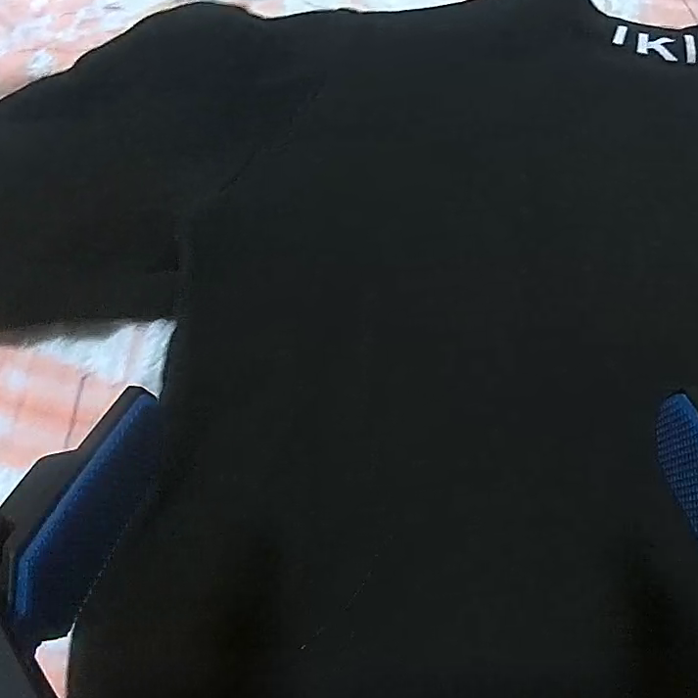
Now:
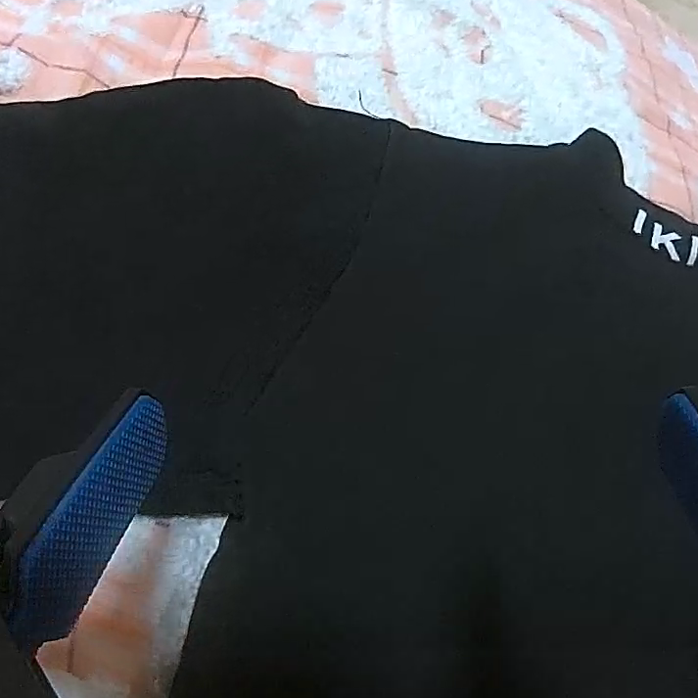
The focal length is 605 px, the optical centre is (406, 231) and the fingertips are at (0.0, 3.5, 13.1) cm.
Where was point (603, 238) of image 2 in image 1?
[583, 55]
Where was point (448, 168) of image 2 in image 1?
[400, 28]
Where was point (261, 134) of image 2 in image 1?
[219, 36]
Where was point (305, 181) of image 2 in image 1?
[258, 59]
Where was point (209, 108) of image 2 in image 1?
[171, 29]
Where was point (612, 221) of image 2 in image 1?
[591, 41]
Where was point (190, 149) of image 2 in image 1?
[161, 59]
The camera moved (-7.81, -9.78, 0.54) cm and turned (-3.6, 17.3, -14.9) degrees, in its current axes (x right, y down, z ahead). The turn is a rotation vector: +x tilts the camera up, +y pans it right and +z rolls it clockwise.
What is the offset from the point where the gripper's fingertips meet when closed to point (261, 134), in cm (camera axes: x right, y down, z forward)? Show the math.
Match in image 1: (219, 36)
Lens distortion: too large to triangulate
Depth ≈ 20.8 cm
Right of the camera = (x - centre x) × depth / focal length = (261 - 406) × 20.8 / 605 = -5.0 cm
Down from the camera = (y - centre y) × depth / focal length = (134 - 231) × 20.8 / 605 = -3.3 cm
Offset = (right, down, depth) - fingertips = (-5.0, -3.3, 20.8) - (0.0, 3.5, 13.1) = (-5.0, -6.8, 7.7) cm
Is that point where the fingertips would close? no
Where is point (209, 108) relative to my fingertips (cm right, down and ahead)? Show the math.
Match in image 1: (171, 29)
Lens distortion: too large to triangulate
Depth ≈ 19.9 cm
Right of the camera ≈ -6.9 cm
Down from the camera ≈ -4.3 cm
Offset = (right, down, depth) - fingertips = (-6.9, -4.3, 19.9) - (0.0, 3.5, 13.1) = (-6.9, -7.8, 6.8) cm
Is that point where the fingertips would close? no
